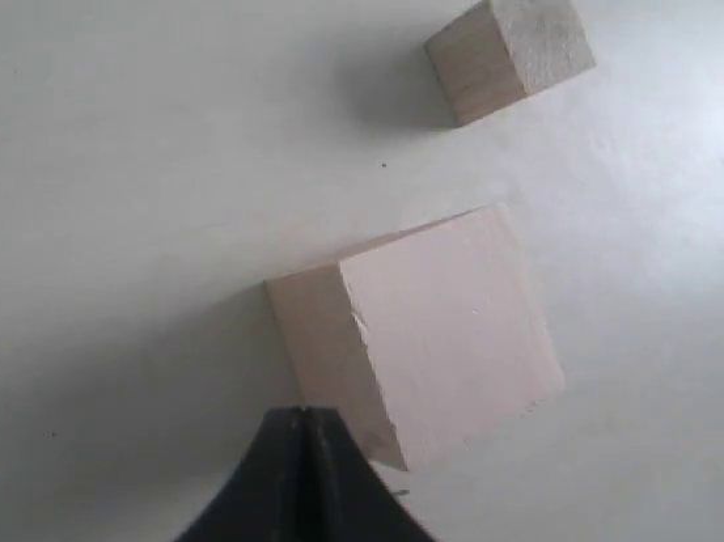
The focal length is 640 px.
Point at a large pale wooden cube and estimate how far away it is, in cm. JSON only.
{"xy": [416, 334], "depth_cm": 23.3}
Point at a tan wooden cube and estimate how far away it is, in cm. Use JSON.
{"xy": [509, 49], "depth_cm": 29.4}
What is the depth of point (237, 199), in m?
0.29
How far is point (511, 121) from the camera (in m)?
0.36
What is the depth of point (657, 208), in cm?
39.6
